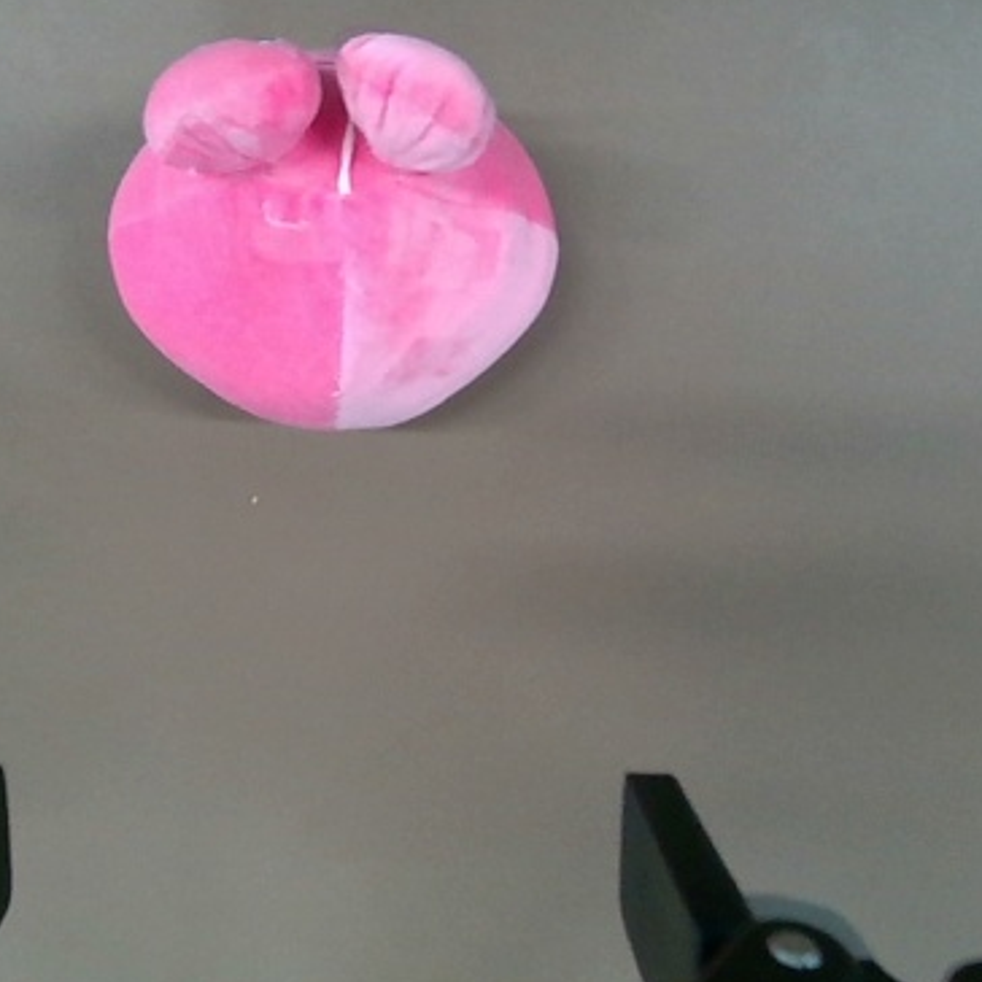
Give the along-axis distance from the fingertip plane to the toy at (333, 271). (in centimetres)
Roughly 22.1 centimetres.
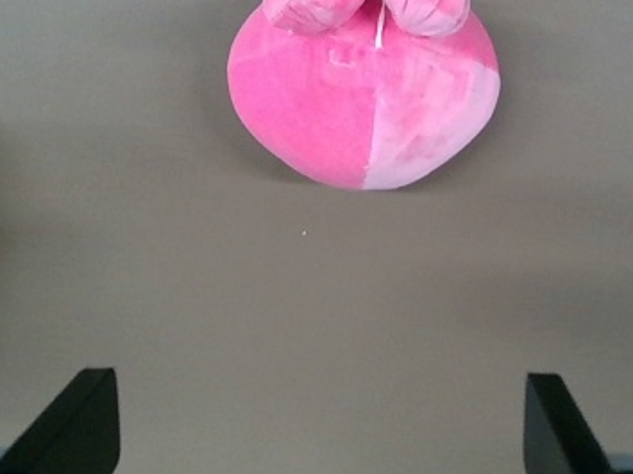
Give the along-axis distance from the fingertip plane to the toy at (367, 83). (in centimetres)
Roughly 25.6 centimetres.
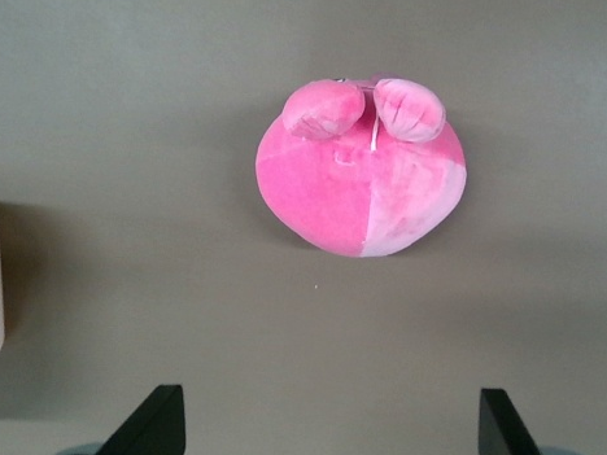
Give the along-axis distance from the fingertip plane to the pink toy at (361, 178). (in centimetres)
Roughly 22.6 centimetres.
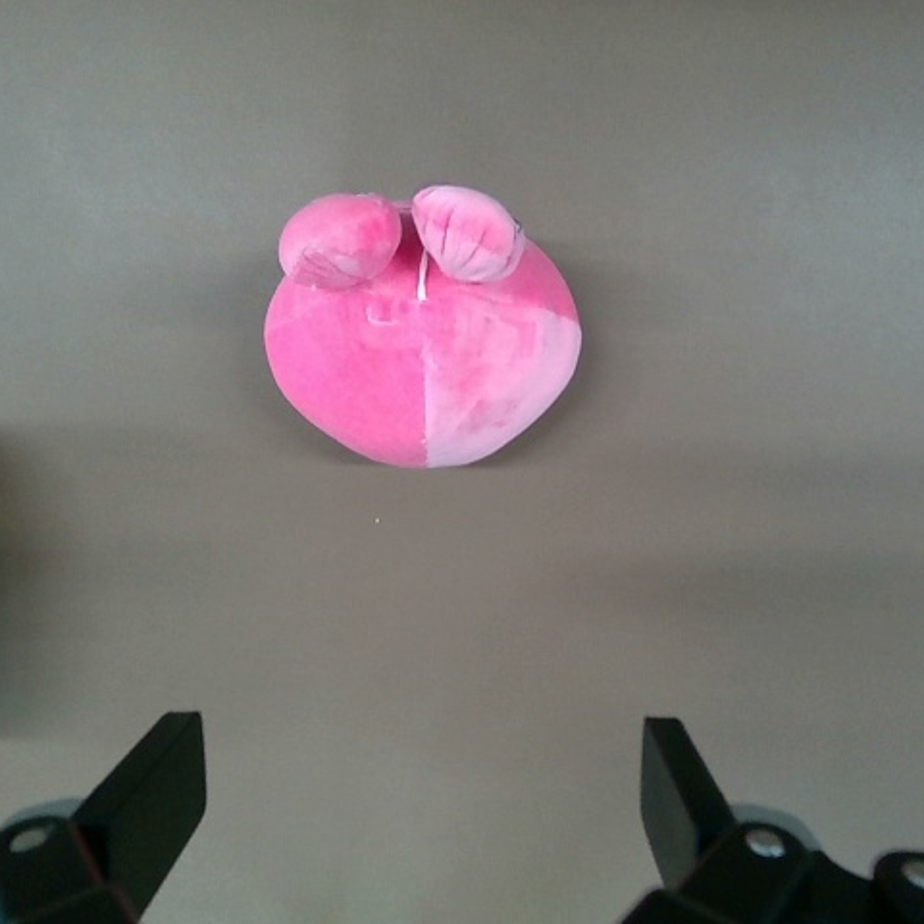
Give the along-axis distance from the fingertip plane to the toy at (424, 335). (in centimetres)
Roughly 22.4 centimetres.
